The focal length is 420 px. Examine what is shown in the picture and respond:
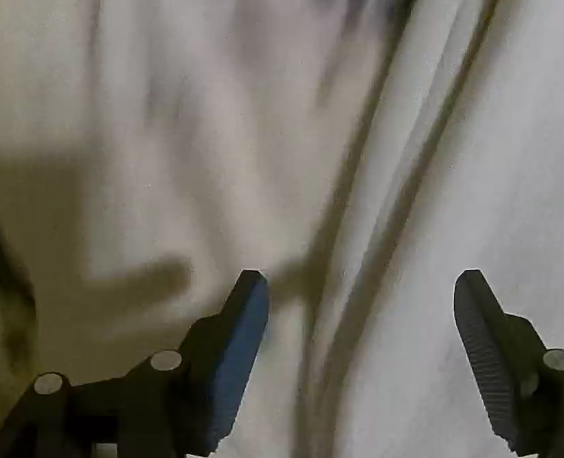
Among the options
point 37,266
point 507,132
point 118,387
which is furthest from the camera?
point 37,266

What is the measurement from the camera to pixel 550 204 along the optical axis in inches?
6.25

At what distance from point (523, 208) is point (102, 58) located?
0.189m

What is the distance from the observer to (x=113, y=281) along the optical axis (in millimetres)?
177

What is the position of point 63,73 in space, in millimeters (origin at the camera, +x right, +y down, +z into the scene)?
(-97, -62, 156)

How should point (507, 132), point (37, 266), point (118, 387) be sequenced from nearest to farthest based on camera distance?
point (118, 387) < point (507, 132) < point (37, 266)

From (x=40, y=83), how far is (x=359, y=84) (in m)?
0.139

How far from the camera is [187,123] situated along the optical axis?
0.166 m

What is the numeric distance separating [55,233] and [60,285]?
0.024m

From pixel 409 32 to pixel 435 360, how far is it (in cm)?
13.5

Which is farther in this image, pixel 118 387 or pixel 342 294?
pixel 342 294

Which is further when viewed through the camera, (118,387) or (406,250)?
(406,250)

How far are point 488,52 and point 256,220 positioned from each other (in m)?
0.121

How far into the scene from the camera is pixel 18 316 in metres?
0.184

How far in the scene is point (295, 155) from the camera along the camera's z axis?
0.168m

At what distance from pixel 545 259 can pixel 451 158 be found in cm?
7.1

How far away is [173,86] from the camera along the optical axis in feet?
0.523

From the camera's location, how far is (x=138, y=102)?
0.160m

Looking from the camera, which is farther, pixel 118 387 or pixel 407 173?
pixel 407 173

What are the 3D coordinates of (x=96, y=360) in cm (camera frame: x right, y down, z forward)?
(-9.0, 6.4, 18.1)

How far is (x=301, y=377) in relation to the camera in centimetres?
17.2

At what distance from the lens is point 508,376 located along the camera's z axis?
0.069 metres

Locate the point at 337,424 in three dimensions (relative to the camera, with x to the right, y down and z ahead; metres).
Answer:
(0.021, 0.085, 0.167)
